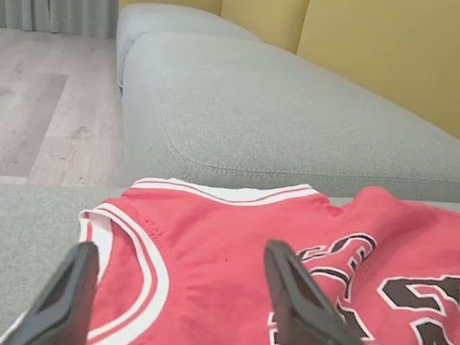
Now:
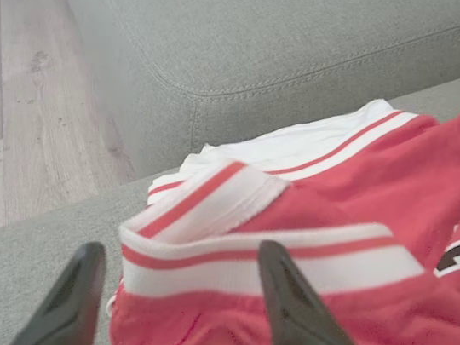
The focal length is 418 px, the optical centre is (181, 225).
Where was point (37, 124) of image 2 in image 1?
[60, 176]
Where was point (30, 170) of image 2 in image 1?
hidden
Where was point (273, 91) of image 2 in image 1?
[247, 176]
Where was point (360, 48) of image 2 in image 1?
[316, 169]
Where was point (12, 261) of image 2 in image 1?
[37, 191]
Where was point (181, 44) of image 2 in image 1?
[194, 131]
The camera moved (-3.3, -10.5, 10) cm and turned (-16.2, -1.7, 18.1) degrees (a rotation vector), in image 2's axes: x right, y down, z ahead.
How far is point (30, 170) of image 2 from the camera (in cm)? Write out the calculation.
In image 1: hidden, so can't triangulate
Depth by eye ≈ 88.4 cm
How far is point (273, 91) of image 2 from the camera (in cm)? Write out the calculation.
In image 1: (247, 176)
Lens distortion: small
With the camera's turn undone = (247, 176) rotated by (16.2, 1.7, -18.1) degrees = (226, 27)
Parallax in y = 27 − 91 = -64 px
Pixels from centre = 27 − 225 = -198 px
Depth = (focal length × move down − pixels from centre × move ahead) / parallax = (418 × (-10.5) − (-198) × 10) / (-64) = (-4389 − (-1980)) / (-64) = -2409 / (-64) = 37.6 cm
